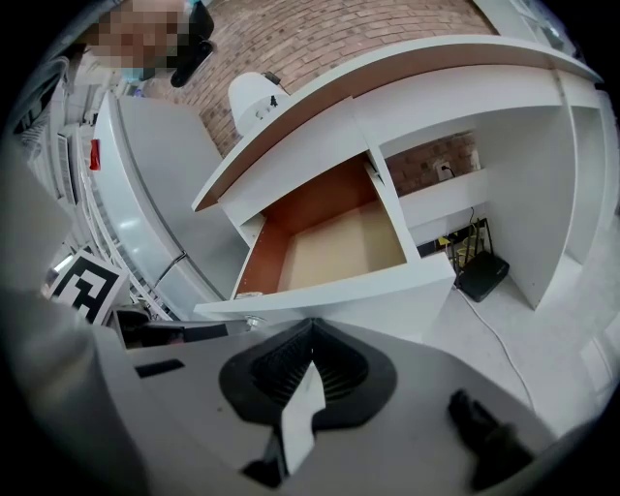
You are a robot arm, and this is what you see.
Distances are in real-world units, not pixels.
From the point at <334, 144>, how far is the point at <272, 222>?
Answer:
272 millimetres
Tell me the distance between the camera and the point at <334, 144>.
Answer:
185 millimetres
Which one is less deep in the scene, the point at <269, 159> or the point at <178, 248>?
Answer:
The point at <269, 159>
How far does the camera sit from the point at <348, 237>?
Answer:
307 millimetres
What is the true 3D distance from the point at <435, 206> to the point at <348, 237>?
Answer:
532 millimetres
